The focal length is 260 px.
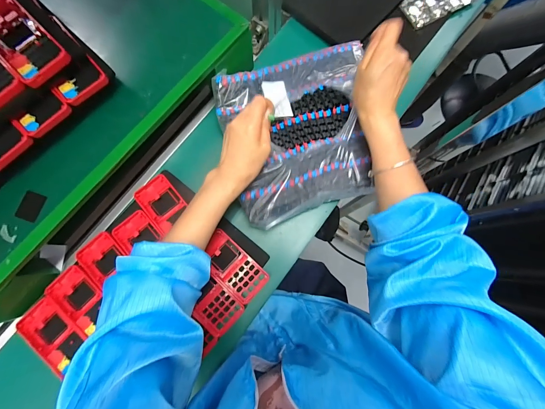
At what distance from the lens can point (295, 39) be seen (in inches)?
21.08

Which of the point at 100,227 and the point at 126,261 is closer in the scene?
the point at 126,261

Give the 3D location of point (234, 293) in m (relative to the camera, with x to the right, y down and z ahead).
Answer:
(-0.062, 0.146, 0.428)

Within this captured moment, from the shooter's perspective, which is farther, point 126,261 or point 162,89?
point 162,89

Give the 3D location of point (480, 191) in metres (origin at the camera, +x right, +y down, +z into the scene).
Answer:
(0.428, -0.027, 0.534)

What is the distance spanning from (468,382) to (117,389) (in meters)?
0.300

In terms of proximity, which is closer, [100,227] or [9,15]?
[9,15]

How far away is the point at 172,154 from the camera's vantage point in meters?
0.481

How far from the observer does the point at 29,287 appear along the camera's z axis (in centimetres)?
39.5

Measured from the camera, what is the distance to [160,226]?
0.445 metres

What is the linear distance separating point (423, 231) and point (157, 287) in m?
0.323

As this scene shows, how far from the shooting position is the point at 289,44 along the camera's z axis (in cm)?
53.5

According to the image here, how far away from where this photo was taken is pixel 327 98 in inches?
18.13

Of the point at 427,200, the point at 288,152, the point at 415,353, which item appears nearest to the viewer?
the point at 415,353

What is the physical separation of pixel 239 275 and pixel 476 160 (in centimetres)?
62.1

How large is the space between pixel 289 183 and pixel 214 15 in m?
0.295

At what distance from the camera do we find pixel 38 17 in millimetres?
335

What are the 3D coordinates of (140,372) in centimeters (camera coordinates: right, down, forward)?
(-13.1, 16.7, 25.7)

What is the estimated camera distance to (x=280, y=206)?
0.415 m

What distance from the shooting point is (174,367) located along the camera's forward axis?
0.306m

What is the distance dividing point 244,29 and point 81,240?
0.452 m

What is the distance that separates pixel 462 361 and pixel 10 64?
0.585m

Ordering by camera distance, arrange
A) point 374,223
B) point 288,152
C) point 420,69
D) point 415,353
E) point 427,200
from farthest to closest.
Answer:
point 420,69, point 288,152, point 374,223, point 427,200, point 415,353
